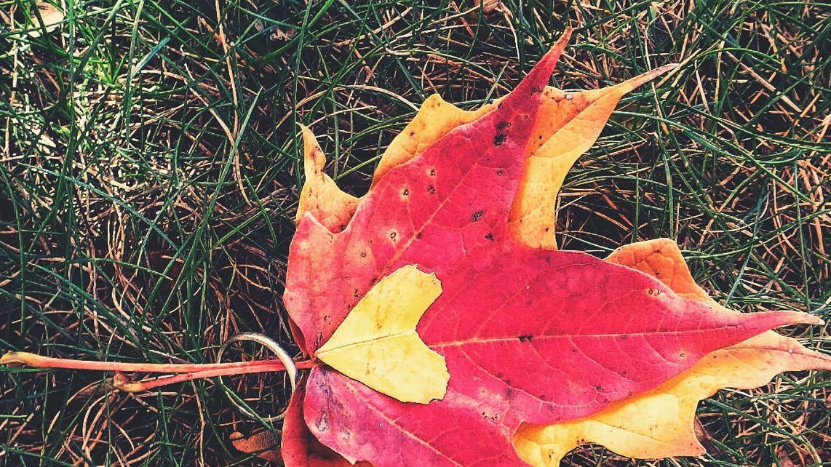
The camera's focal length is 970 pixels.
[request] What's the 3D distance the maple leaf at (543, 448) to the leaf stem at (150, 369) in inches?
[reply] 3.2
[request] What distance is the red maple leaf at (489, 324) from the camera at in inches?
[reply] 7.7
